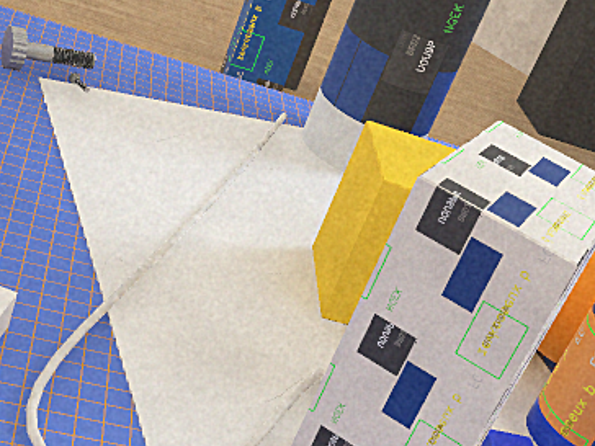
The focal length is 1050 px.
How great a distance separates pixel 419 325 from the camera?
374 mm

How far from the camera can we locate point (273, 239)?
640 millimetres

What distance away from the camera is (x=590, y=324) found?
1.734 feet

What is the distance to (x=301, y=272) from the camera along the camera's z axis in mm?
618

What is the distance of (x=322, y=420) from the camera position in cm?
40.4
